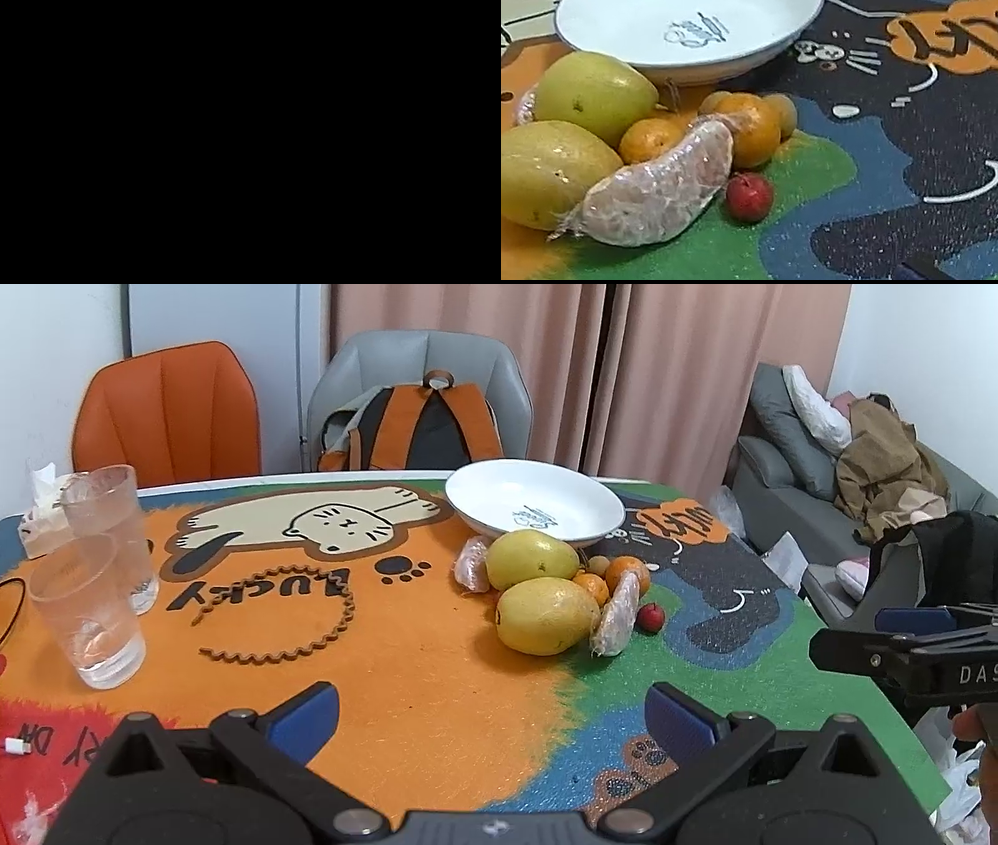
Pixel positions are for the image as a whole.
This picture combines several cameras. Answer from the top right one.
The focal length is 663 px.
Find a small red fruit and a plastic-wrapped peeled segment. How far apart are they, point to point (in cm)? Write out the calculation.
Small red fruit: pixel (748, 195), depth ≈ 35.4 cm
Plastic-wrapped peeled segment: pixel (657, 195), depth ≈ 34.3 cm
Difference in the image plane ≈ 4.9 cm
Depth difference = 35.4 − 34.3 = 1.1 cm
Distance = √(difference in the image plane² + depth difference²) = √(4.9² + 1.1²) = 5.0 cm
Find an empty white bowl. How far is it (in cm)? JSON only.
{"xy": [687, 18], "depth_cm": 55.3}
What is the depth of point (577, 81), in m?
0.399
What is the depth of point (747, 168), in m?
0.397
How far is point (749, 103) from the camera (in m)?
0.384
